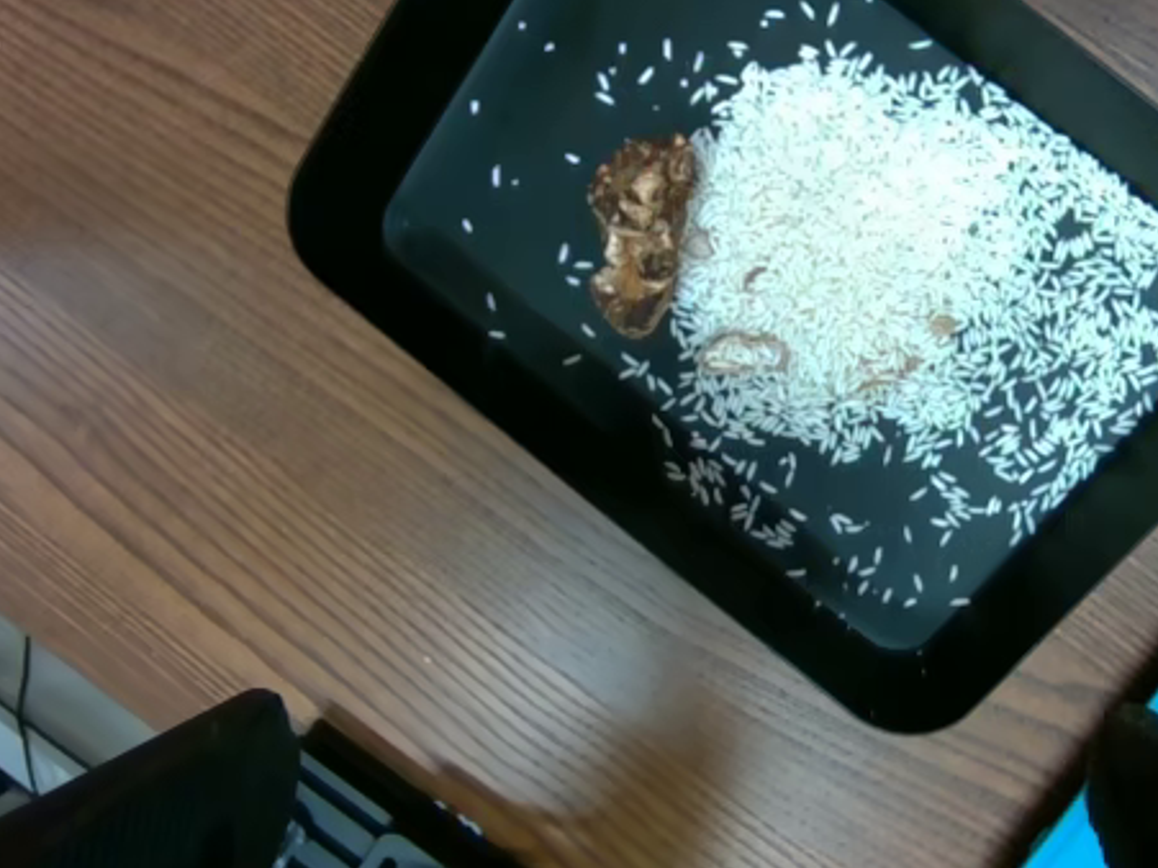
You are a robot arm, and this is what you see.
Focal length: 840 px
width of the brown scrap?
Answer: ~1.0 in
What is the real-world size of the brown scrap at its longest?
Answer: ~2.4 in
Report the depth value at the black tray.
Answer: ~11.0 in
